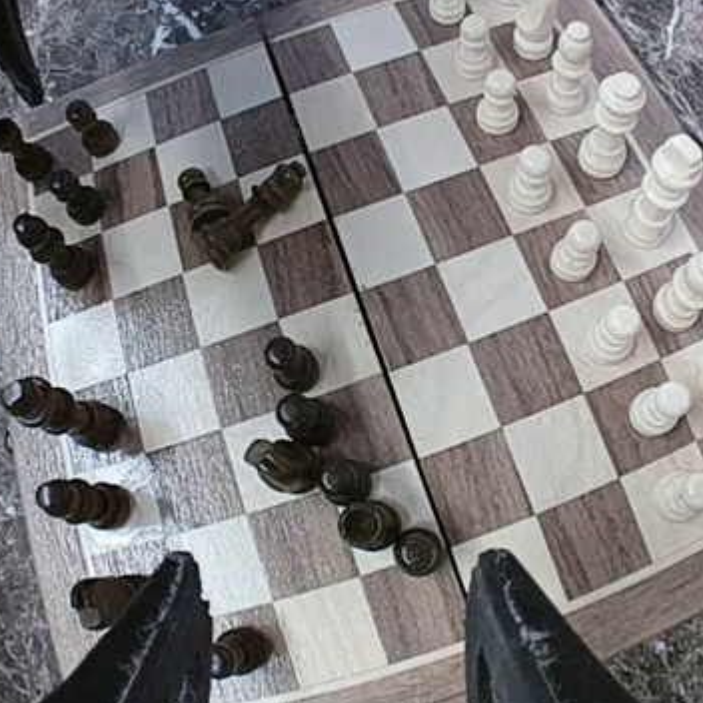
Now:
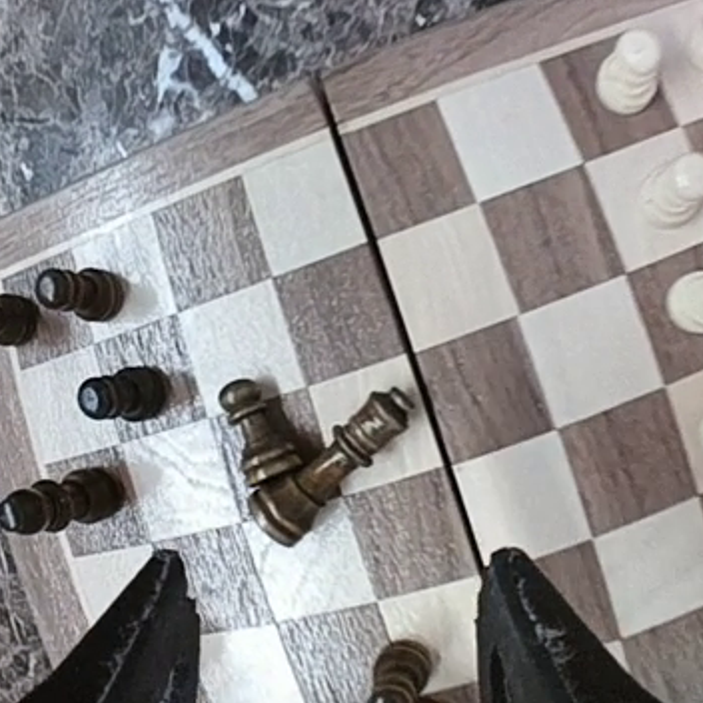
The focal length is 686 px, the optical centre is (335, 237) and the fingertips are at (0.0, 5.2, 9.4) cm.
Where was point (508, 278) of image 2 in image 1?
[370, 110]
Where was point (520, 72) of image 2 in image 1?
[382, 8]
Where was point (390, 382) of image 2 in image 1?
[292, 162]
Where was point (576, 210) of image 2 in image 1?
[414, 73]
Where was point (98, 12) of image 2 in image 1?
[115, 8]
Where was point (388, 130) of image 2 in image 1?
[299, 40]
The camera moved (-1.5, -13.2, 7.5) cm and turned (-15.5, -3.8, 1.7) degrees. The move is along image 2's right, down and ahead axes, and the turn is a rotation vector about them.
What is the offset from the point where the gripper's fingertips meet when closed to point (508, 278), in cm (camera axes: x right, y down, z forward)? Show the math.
In image 1: (370, 110)
Lens distortion: small
With the camera's turn undone = (370, 110) rotated by (15.5, 3.8, -1.7) degrees = (414, -101)
Parallax in y = -101 - 278 = -379 px
Pixels from centre = -101 - 237 = -338 px
Depth = (focal length × move down - pixels from centre × move ahead) / parallax = (686 × (-13.2) - (-338) × 7.5) / (-379) = (-9055.2 - (-2535)) / (-379) = -6520.2 / (-379) = 17.2 cm
Right of the camera = (x - centre x) × depth / focal length = (508 - 335) × 17.2 / 686 = 4.3 cm
Down from the camera = (y - centre y) × depth / focal length = (278 - 237) × 17.2 / 686 = 1.0 cm
From the fingertips = (right, down, depth) - fingertips = (4.3, 1.0, 17.2) - (0.0, 5.2, 9.4) = (4.3, -4.2, 7.8) cm
Would the fingertips close on that exact spot? no
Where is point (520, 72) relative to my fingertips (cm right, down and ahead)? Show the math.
In image 1: (382, 8)
Lens distortion: small
With the camera's turn undone = (382, 8) rotated by (15.5, 3.8, -1.7) degrees = (428, -230)
Parallax in y = -230 - 72 = -302 px
Pixels from centre = -230 - 237 = -467 px
Depth = (focal length × move down - pixels from centre × move ahead) / parallax = (686 × (-13.2) - (-467) × 7.5) / (-302) = (-9055.2 - (-3502.5)) / (-302) = -5552.7 / (-302) = 18.4 cm
Right of the camera ≈ 5.2 cm
Down from the camera ≈ -4.6 cm
From the fingertips = (right, down, depth) - fingertips = (5.2, -4.6, 18.4) - (0.0, 5.2, 9.4) = (5.2, -9.8, 9.0) cm
Would the fingertips close on that exact spot? no
